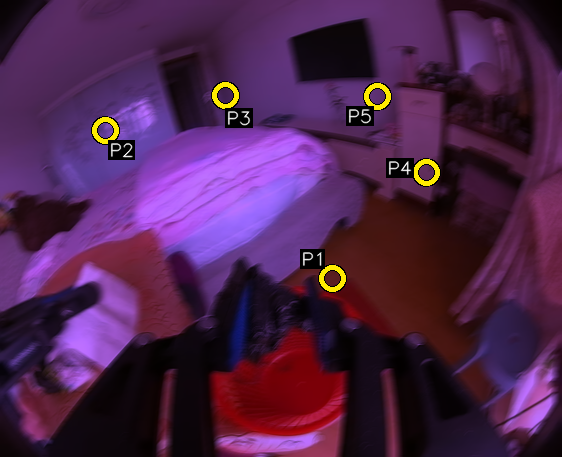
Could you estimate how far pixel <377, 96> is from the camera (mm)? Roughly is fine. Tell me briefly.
Close to 1324 mm.
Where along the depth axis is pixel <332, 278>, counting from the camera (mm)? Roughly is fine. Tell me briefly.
Looks like 956 mm.
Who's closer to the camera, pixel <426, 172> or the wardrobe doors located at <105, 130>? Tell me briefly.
Pixel <426, 172> sits closer.
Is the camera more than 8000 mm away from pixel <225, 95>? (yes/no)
No.
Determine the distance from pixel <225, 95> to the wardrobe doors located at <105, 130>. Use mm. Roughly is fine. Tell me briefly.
They're about 2169 mm apart.
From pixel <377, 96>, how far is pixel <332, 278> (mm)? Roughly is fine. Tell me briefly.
About 1421 mm.
